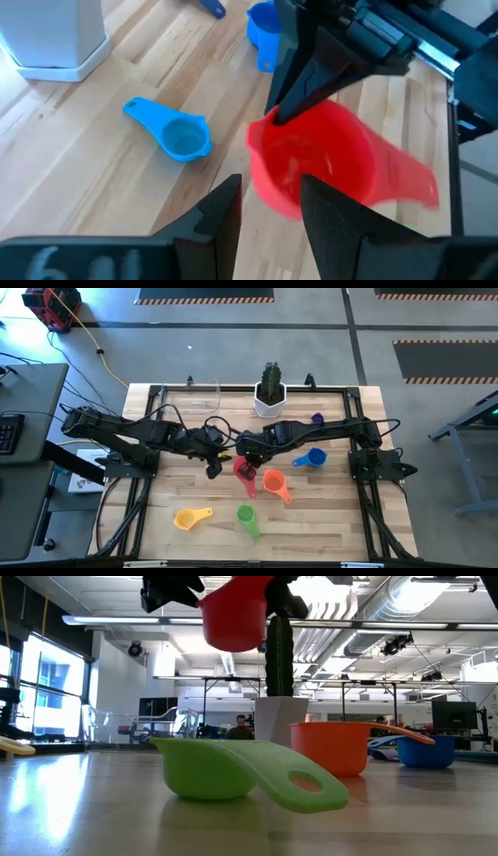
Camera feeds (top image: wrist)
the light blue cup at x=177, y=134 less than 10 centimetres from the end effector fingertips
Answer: No
